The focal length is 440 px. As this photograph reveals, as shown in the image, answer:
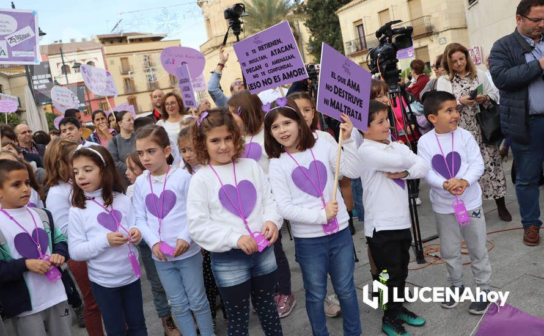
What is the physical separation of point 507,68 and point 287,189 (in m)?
2.36

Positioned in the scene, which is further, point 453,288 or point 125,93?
point 125,93

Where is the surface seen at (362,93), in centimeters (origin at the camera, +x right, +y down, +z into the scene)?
(57, -47, 278)

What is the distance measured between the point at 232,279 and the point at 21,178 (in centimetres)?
145

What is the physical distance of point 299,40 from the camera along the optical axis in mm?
33219

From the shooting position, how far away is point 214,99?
4801 millimetres

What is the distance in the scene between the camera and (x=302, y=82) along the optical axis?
201 inches

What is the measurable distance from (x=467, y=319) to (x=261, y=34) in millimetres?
2528

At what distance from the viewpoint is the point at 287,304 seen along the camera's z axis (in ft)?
11.2

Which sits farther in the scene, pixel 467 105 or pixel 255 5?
pixel 255 5

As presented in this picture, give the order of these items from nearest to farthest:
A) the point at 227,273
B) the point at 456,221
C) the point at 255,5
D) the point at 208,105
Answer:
the point at 227,273, the point at 456,221, the point at 208,105, the point at 255,5

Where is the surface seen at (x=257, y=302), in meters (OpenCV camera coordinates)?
(-0.08, 0.80, 2.59)

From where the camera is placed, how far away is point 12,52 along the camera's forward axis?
5.28 metres

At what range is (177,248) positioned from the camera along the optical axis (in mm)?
2684

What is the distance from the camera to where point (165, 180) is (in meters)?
2.88

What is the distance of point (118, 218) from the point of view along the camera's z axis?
291 cm

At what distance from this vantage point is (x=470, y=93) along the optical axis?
177 inches

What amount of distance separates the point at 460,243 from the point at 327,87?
142 cm

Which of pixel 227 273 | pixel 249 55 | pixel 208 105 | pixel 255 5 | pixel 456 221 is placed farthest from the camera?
pixel 255 5

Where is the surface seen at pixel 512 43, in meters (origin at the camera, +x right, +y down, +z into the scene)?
(2.03, -1.05, 3.70)

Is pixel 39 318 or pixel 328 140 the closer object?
pixel 39 318

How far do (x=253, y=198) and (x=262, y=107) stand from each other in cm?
88

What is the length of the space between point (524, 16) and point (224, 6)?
37362 millimetres
